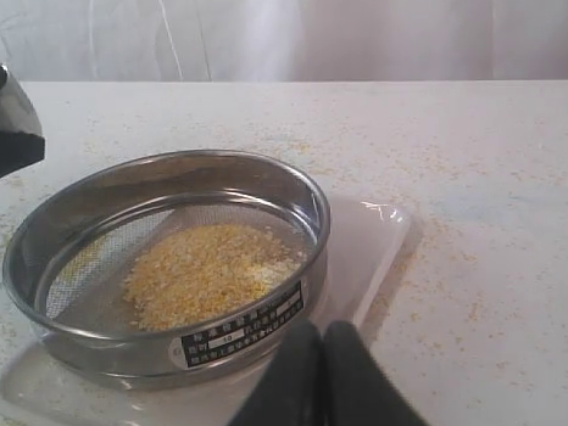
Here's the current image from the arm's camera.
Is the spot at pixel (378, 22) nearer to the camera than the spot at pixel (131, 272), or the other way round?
the spot at pixel (131, 272)
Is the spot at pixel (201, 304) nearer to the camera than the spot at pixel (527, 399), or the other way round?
the spot at pixel (527, 399)
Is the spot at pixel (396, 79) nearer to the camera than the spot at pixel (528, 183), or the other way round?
the spot at pixel (528, 183)
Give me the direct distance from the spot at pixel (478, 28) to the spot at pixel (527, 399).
about 53.8 centimeters
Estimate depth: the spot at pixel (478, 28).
about 72.6 centimeters
